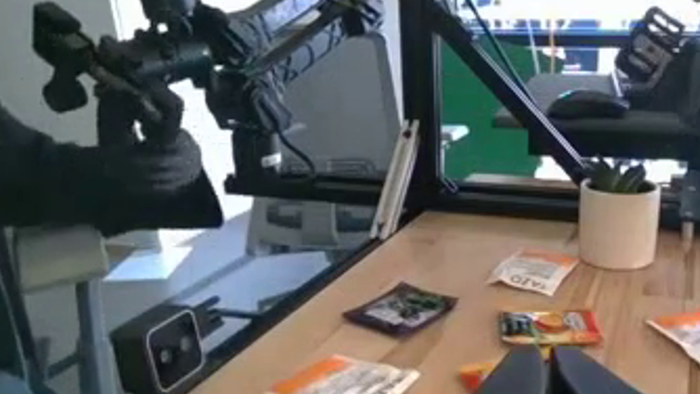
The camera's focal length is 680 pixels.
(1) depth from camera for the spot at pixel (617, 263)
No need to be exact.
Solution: 601 mm
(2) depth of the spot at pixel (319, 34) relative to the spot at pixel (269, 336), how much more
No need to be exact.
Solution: 420 mm
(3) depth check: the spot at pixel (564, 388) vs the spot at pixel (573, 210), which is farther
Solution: the spot at pixel (573, 210)
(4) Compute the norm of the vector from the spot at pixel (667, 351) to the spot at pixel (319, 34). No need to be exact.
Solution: 652 mm
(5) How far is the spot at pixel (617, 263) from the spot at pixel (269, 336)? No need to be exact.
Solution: 319 mm
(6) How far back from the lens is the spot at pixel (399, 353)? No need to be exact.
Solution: 492 mm
